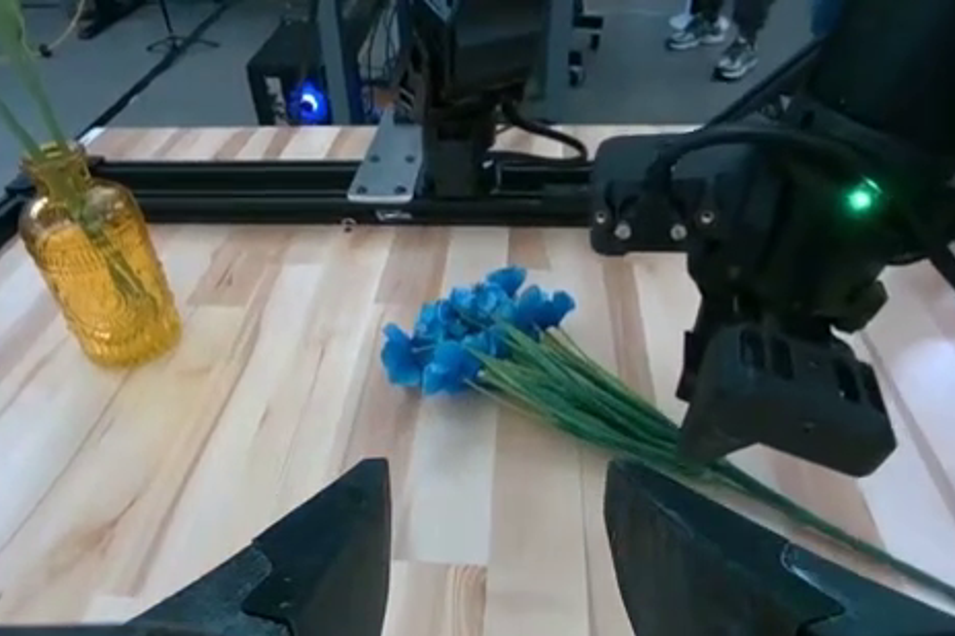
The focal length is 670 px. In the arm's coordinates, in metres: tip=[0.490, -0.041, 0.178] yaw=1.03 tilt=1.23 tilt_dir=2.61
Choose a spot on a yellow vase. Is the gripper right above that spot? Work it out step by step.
Yellow vase: pixel (97, 260)
Spot straight below the gripper: below the picture
Error right in the picture ≈ -0.205 m
Error up in the picture ≈ 0.260 m
Picture right, in the arm's axes = (cos(yaw), sin(yaw)) = (cos(1.03), sin(1.03)) = (0.515, 0.857)
Picture up, in the arm's axes = (-sin(yaw), cos(yaw)) = (-0.857, 0.515)
Move = error right × picture right + error up × picture up = -0.205 × (0.515, 0.857) + 0.260 × (-0.857, 0.515) = (-0.328, -0.042) m
Goal = tip + move = (0.490, -0.041) + (-0.328, -0.042) = (0.162, -0.083) m
Distance to move = √((-0.328)² + (-0.042)²) = 0.331 m
Lined up (within 0.02 m)? 0.331 ≥ 0.02, so no
